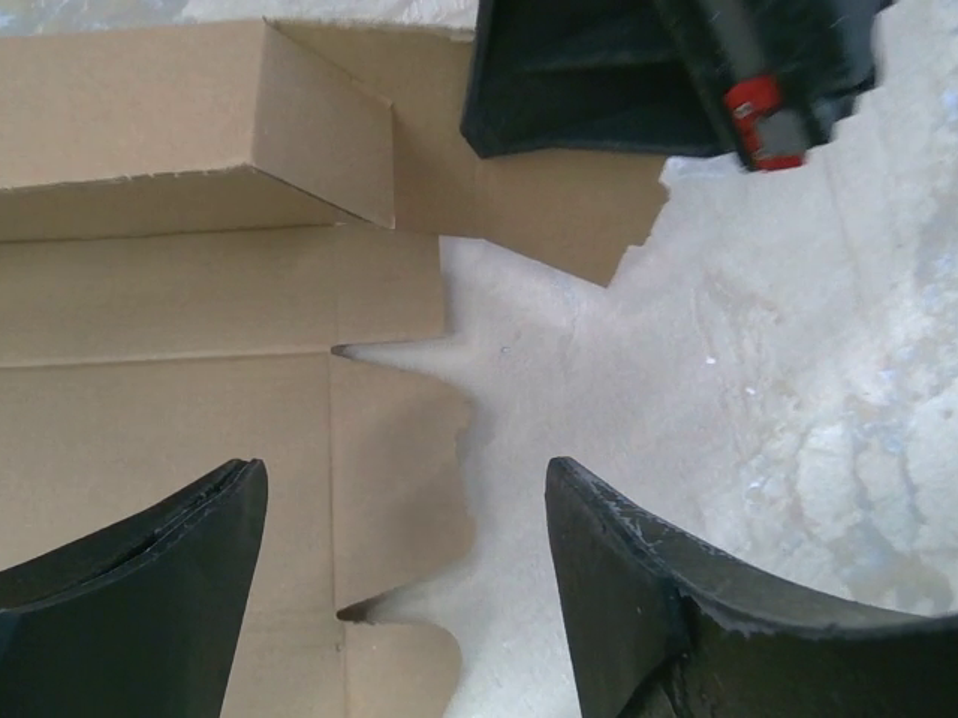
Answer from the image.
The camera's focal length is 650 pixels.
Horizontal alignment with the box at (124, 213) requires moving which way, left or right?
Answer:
left
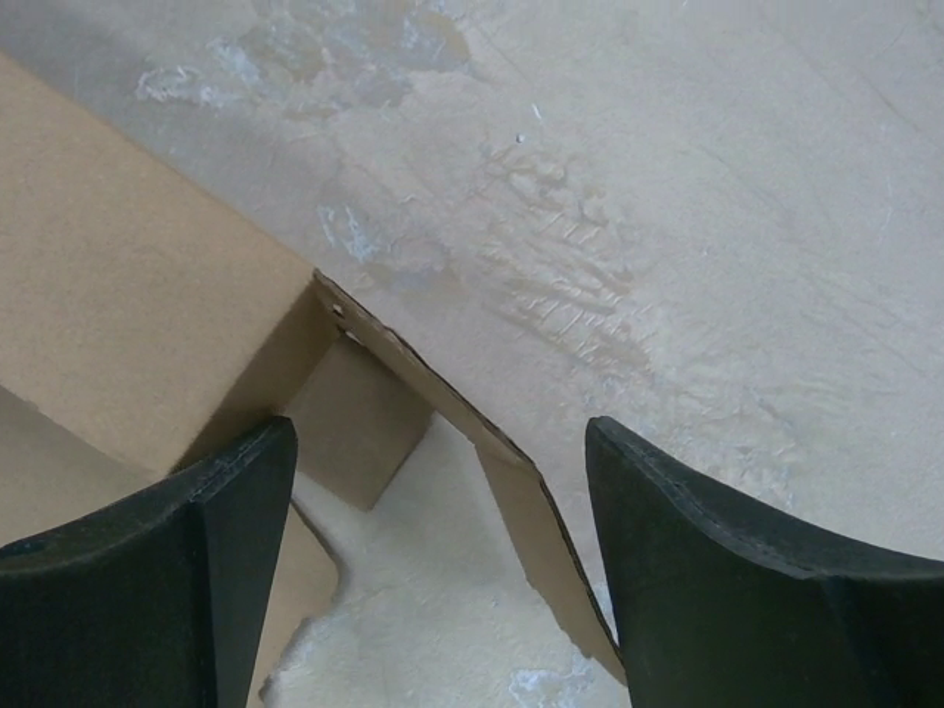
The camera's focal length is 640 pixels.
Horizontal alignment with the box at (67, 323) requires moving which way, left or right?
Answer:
left
